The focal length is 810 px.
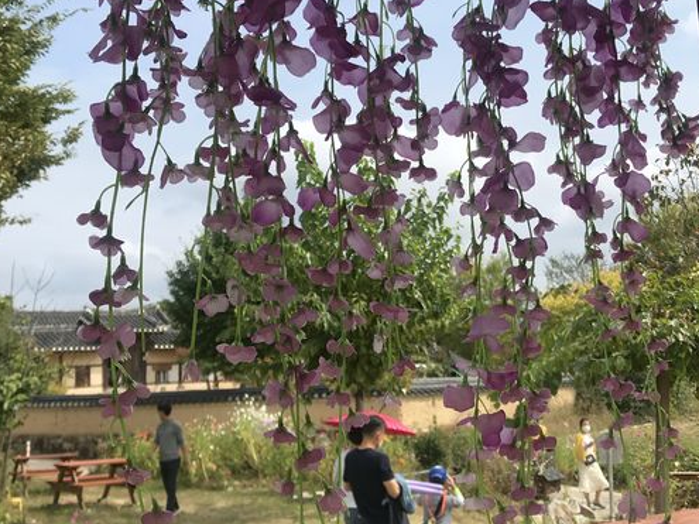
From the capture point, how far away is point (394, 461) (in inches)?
343

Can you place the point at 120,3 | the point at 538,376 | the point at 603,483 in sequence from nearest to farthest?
the point at 120,3
the point at 538,376
the point at 603,483

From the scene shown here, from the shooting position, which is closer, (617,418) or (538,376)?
(617,418)

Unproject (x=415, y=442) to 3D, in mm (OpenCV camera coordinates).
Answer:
(760, 2065, 9266)

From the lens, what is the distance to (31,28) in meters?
9.26

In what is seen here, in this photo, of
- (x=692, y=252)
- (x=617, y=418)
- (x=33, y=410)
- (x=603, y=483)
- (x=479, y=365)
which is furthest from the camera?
(x=33, y=410)

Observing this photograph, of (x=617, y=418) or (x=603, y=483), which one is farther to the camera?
(x=603, y=483)

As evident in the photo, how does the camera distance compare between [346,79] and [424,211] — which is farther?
[424,211]

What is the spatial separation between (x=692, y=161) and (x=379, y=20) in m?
4.02

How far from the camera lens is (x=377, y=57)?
0.63 metres

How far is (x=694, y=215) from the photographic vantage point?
5.19 meters

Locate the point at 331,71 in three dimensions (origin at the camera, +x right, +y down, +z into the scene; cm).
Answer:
(-1, -14, 59)

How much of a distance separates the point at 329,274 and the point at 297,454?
15cm

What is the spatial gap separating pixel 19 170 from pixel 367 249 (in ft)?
31.6

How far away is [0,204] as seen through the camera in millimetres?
9404

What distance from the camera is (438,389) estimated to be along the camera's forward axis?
1155 centimetres

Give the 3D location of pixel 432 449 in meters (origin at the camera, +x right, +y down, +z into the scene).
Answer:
(0.93, 2.10, 9.05)

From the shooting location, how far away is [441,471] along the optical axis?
4.44 m

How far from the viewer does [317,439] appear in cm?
63

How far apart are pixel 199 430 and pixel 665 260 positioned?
20.2ft

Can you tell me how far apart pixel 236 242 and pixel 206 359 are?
12.0 m

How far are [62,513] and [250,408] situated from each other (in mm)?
3107

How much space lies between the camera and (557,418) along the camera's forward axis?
400 inches
